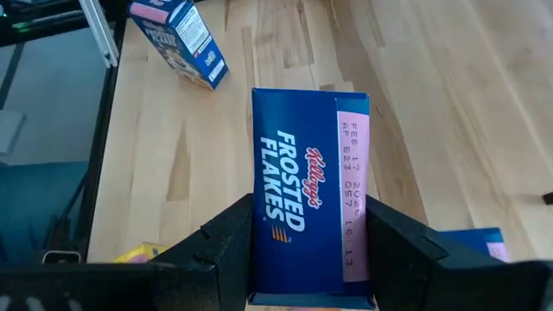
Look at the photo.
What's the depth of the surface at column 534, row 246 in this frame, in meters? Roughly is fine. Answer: 0.27 meters
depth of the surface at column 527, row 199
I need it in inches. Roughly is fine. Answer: 11 inches
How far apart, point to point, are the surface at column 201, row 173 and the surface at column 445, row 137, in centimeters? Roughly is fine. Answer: 30 centimeters
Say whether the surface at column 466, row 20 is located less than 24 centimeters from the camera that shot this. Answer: no
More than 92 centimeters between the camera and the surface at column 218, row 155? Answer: no
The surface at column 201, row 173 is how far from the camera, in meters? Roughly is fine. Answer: 0.37 meters
